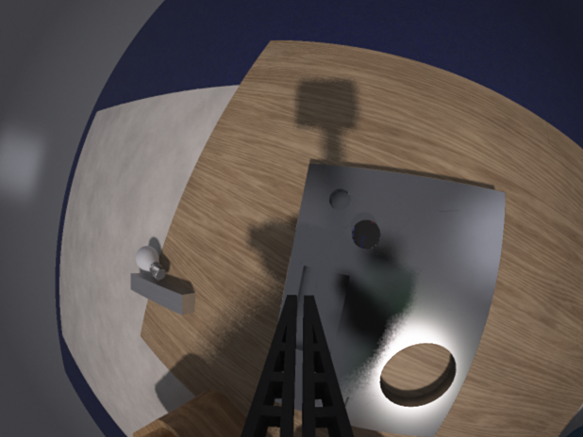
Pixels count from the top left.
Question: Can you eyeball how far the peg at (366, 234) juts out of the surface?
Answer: Approx. 10 mm.

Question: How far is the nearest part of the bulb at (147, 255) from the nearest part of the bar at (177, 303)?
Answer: Approx. 4 mm.

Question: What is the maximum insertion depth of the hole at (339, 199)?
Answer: Approx. 8 mm.

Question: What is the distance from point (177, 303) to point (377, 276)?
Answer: Approx. 173 mm.

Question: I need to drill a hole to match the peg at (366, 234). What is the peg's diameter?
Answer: Approx. 17 mm.

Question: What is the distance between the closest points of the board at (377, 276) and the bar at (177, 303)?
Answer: Approx. 92 mm.

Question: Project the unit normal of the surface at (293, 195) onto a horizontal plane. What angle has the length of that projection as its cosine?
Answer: Approx. 90°.

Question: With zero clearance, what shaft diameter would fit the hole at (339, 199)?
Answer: Approx. 15 mm.

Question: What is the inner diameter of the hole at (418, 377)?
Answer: Approx. 54 mm.

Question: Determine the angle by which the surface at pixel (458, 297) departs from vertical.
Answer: Approx. 90°.

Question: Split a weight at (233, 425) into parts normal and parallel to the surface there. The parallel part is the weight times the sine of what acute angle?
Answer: Approx. 90°.

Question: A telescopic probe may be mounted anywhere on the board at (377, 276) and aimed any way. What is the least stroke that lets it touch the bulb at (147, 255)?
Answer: Approx. 132 mm.

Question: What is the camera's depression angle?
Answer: Approx. 67°.

